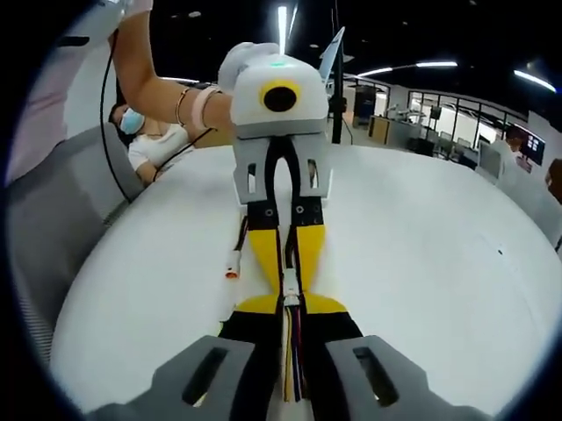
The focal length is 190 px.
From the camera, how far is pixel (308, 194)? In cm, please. about 13.8 centimeters
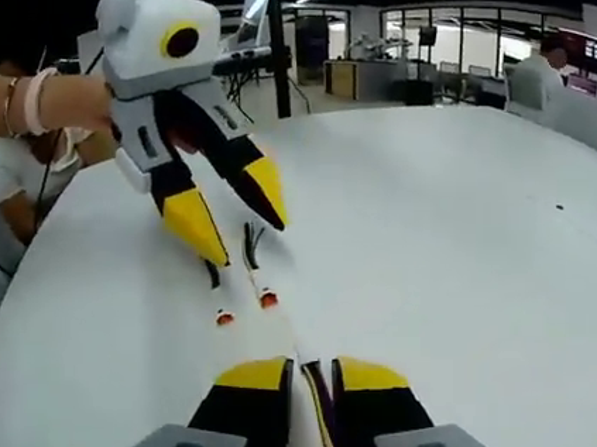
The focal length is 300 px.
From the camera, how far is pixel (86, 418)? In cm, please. about 10.3 centimeters
